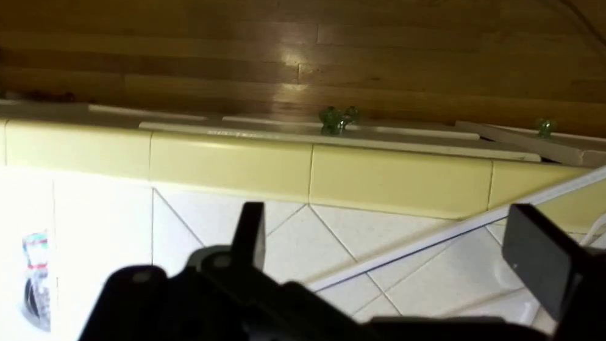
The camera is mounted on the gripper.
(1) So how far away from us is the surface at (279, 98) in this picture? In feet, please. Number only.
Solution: 4.4
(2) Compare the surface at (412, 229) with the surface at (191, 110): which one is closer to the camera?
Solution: surface at (412, 229)
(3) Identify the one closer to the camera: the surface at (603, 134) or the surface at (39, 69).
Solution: surface at (603, 134)
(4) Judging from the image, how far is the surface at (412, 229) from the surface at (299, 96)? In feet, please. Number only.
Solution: 3.2
